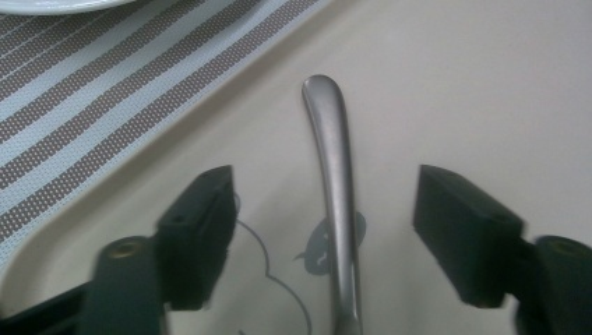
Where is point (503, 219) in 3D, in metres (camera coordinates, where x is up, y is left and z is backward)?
(-0.012, -0.046, -0.067)

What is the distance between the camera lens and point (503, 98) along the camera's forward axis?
149 millimetres

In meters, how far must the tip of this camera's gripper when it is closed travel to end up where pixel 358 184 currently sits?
0.029

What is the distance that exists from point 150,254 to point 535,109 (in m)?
0.177

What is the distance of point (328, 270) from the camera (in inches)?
4.91

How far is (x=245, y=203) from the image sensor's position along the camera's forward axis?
133mm

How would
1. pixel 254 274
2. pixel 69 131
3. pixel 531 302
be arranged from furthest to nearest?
pixel 69 131, pixel 254 274, pixel 531 302

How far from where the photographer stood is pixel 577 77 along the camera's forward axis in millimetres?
154

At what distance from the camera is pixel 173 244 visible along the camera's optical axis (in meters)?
0.067

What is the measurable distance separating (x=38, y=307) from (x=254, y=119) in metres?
0.103

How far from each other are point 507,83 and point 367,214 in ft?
0.330

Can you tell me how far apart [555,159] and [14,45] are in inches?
11.06

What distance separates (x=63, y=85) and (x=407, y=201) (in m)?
0.179

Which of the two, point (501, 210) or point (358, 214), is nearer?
point (501, 210)

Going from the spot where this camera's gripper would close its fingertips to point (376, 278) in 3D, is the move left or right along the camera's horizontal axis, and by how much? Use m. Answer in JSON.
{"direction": "right", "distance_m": 0.023}

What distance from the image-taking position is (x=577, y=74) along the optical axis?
0.154m

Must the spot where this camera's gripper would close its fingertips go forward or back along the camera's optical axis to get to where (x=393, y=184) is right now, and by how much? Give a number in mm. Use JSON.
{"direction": "forward", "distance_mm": 22}

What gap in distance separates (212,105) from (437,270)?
122 mm

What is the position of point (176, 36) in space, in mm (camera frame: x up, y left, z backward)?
(71, 65, -164)

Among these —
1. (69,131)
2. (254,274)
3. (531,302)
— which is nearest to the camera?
(531,302)

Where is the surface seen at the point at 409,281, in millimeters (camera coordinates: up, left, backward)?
(-47, -46, -124)

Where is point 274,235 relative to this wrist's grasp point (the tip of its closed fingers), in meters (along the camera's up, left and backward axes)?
(-0.021, 0.019, -0.016)

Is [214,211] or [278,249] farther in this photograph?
[278,249]

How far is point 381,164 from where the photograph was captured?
0.139 meters

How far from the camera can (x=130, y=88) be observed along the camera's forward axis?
154mm

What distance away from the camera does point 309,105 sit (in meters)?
0.147

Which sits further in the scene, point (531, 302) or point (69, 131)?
point (69, 131)
